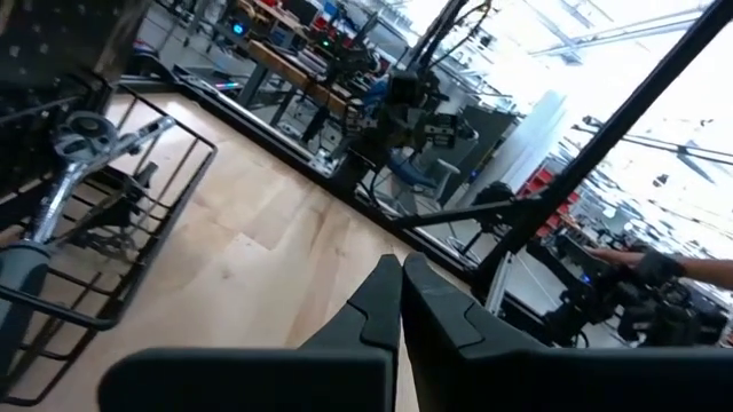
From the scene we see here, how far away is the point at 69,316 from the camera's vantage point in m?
0.14

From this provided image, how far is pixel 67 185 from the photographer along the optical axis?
226 millimetres

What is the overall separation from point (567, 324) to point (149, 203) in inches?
35.55

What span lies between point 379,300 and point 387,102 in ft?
1.80

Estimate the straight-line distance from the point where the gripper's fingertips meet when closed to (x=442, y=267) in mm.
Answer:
723

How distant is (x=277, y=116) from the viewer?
303.7cm

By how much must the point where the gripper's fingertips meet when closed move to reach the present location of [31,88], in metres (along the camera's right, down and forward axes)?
(-0.212, -0.091, 0.110)

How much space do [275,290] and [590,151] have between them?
25.34 inches

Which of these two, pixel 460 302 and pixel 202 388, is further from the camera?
pixel 460 302

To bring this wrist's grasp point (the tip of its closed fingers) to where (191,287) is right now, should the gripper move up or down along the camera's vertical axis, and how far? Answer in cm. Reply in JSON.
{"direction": "down", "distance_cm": 4.9}

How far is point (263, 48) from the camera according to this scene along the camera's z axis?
74.48 inches

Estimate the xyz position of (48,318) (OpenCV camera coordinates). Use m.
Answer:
(-0.192, 0.066, 0.220)

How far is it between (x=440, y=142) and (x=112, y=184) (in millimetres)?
444

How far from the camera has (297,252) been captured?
478 mm

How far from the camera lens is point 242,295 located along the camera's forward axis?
348 millimetres

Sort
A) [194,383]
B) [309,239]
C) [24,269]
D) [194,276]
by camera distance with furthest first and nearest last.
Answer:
[309,239]
[194,276]
[24,269]
[194,383]

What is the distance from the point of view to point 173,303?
293mm

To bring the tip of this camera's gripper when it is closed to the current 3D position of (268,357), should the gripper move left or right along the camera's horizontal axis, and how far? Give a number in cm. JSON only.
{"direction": "left", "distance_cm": 2.0}

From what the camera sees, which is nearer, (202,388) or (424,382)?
(202,388)

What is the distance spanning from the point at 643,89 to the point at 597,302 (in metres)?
0.46

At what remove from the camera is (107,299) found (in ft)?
0.85

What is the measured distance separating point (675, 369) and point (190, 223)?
0.42 metres

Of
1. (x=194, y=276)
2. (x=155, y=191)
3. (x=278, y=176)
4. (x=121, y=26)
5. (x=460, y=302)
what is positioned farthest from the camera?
(x=278, y=176)

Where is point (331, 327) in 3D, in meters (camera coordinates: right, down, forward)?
(-0.006, 0.021, 0.064)

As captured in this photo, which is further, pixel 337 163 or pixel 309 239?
pixel 337 163

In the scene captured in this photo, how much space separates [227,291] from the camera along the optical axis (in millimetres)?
343

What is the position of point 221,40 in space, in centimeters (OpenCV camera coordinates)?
(-182.4, -209.0, 456.7)
